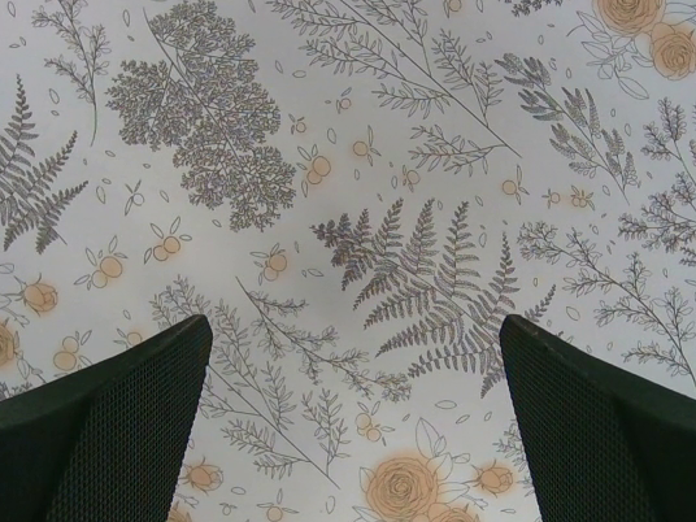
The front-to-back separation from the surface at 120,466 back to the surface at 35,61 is 0.19 meters.
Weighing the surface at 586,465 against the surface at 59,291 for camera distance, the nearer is the surface at 586,465.
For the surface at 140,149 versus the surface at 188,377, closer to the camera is the surface at 188,377.
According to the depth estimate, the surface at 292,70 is 0.29 meters from the camera.
